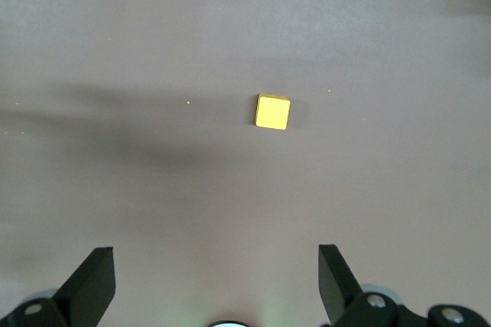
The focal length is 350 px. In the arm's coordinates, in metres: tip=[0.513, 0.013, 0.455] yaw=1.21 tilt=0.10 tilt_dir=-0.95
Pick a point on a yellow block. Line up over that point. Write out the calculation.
Yellow block: pixel (273, 111)
Where the gripper would land: (245, 107)
Offset right in the picture ≈ 0.048 m
Offset up in the picture ≈ 0.000 m
Picture right, in the arm's axes = (cos(yaw), sin(yaw)) = (cos(1.21), sin(1.21)) = (0.353, 0.936)
Picture up, in the arm's axes = (-sin(yaw), cos(yaw)) = (-0.936, 0.353)
Move = offset right · picture right + offset up · picture up = 0.048 · (0.353, 0.936) + 0.000 · (-0.936, 0.353) = (0.017, 0.045) m
Goal = tip + move = (0.513, 0.013) + (0.017, 0.045) = (0.530, 0.058) m
Length of the move = √(0.017² + 0.045²) = 0.048 m
Already lined up (within 0.02 m)? 0.048 ≥ 0.02, so no
